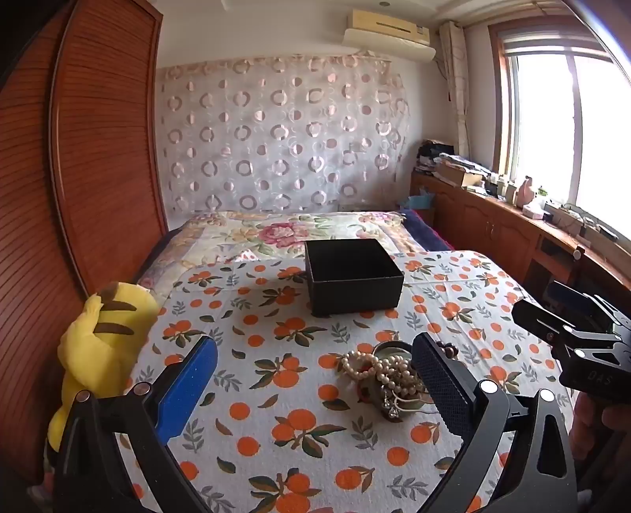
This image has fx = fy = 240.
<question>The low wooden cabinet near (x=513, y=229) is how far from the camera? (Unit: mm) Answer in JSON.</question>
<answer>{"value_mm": 1090}</answer>
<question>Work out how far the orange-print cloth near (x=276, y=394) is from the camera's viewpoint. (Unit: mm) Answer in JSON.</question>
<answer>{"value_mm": 224}</answer>
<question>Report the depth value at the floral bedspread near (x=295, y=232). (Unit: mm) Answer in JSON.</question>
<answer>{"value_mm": 1263}</answer>
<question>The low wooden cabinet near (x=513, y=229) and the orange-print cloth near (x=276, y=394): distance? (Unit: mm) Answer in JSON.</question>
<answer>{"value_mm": 1551}</answer>
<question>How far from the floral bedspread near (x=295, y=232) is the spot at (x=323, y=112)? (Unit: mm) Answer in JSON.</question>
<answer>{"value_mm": 1293}</answer>
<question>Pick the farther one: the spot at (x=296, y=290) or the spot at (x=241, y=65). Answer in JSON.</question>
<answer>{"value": "spot at (x=241, y=65)"}</answer>
